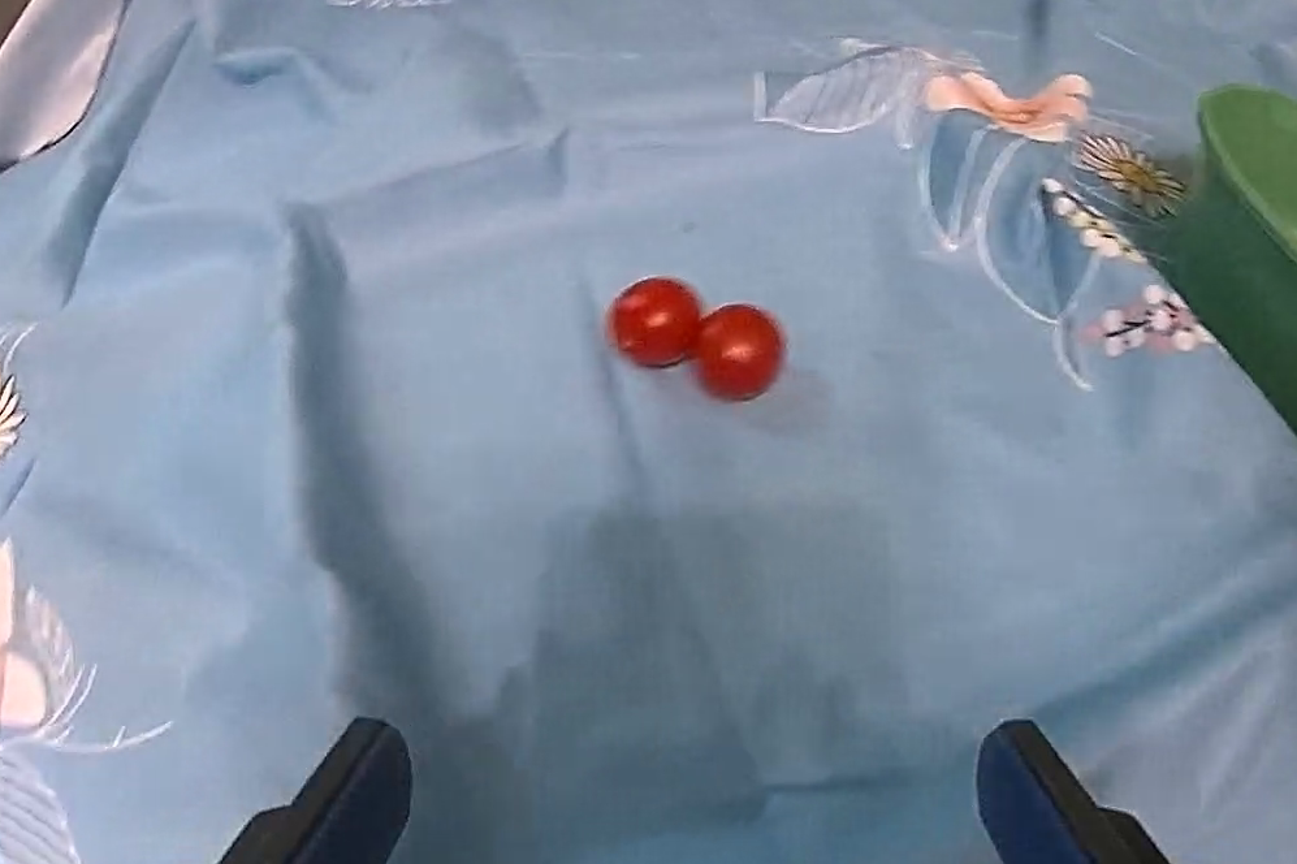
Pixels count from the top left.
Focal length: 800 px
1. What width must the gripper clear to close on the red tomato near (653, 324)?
2.9 centimetres.
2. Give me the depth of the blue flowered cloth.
20.6 centimetres.
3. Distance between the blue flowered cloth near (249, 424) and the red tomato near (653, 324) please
12.6 centimetres.
